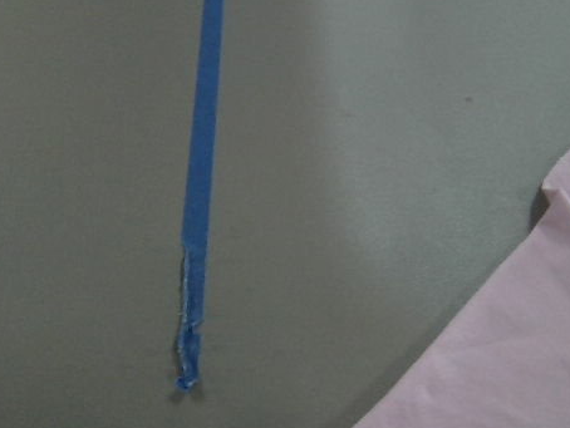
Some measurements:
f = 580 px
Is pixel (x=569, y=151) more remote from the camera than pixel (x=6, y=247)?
yes
